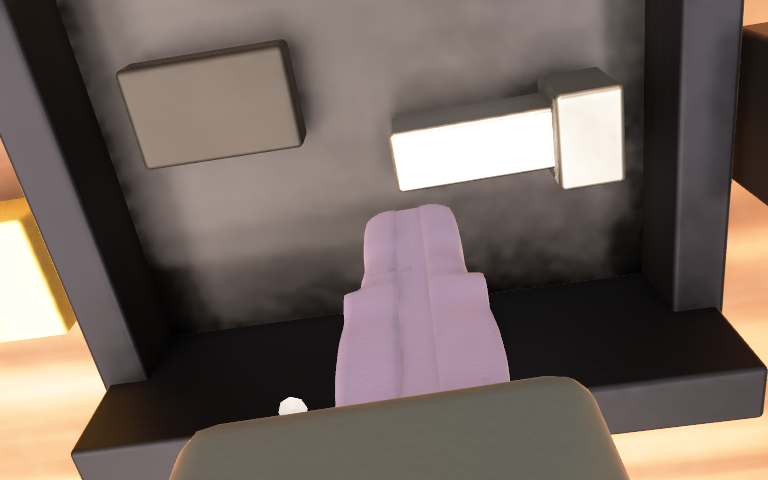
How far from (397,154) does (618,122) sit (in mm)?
69

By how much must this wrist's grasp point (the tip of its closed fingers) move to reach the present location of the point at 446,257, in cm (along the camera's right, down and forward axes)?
(0.5, 0.4, -3.1)

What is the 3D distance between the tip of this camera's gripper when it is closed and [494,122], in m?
0.07

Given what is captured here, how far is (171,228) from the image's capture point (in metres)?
0.25

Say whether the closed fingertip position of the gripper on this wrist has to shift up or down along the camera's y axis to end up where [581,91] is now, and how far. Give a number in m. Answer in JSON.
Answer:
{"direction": "up", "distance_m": 0.044}

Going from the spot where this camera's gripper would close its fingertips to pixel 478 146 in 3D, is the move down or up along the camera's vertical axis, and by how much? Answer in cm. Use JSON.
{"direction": "up", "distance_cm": 3.0}

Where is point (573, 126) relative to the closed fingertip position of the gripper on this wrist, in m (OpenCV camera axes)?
(0.051, -0.034, 0.039)

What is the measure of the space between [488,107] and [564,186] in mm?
36

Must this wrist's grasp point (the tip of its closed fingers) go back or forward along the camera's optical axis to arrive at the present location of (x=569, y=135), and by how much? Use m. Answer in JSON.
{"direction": "forward", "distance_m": 0.040}

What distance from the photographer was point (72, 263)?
226mm

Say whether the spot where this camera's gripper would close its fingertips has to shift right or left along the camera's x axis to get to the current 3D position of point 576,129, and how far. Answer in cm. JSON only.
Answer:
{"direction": "right", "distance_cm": 5.2}

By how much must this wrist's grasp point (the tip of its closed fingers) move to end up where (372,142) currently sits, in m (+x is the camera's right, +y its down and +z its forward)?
(-0.011, -0.034, 0.070)

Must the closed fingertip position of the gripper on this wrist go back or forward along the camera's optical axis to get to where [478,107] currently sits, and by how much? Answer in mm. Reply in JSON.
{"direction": "forward", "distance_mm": 57}

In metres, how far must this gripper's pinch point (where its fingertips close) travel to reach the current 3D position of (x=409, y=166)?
0.06

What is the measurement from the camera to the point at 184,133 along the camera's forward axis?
8.77 inches

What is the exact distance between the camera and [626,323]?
0.23 metres

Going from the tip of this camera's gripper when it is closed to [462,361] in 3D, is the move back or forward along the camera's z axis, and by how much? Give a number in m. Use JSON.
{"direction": "back", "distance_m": 0.064}

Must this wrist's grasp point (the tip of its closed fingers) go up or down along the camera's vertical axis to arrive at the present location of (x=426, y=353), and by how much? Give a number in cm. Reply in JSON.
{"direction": "down", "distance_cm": 1.9}

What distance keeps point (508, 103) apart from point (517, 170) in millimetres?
23

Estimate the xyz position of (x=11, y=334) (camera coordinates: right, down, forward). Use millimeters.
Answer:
(-161, 41, 292)
